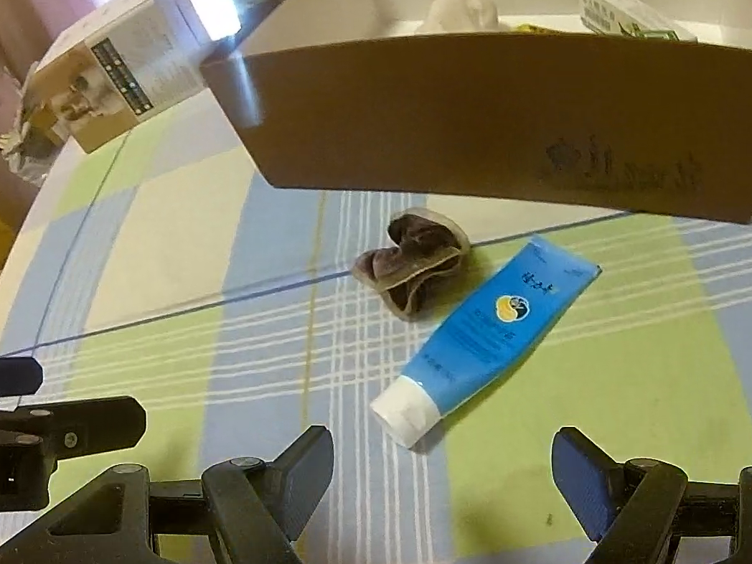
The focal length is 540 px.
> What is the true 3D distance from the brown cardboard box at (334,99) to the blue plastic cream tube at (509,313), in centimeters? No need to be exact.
Approximately 16 cm
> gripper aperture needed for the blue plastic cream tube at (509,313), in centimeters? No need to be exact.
Approximately 4 cm
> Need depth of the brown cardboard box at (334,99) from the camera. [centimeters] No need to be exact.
Approximately 30 cm
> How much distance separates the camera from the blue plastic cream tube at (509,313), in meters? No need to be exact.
Approximately 0.28 m
